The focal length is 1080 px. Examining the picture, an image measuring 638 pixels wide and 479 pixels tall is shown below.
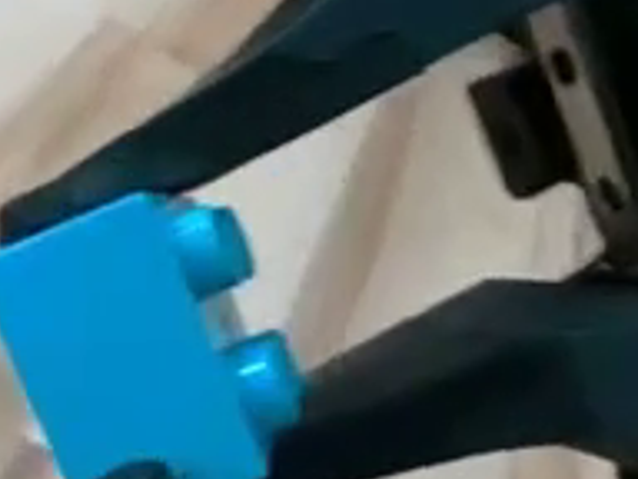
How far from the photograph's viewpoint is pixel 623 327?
0.436 ft

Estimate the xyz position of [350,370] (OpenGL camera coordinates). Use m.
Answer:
(0.005, -0.018, -0.147)

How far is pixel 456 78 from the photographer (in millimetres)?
457

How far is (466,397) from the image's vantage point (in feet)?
0.43

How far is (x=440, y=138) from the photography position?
1.374 ft

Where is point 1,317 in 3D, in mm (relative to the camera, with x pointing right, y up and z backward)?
(-30, -8, -107)

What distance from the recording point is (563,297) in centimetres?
15.2

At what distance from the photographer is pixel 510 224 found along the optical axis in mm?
394

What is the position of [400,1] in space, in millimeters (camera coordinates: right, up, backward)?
(10, 27, -125)

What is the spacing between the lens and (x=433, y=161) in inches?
15.94

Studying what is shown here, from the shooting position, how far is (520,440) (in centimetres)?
13.3

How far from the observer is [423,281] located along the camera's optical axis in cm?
35.0

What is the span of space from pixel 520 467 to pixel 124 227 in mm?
223
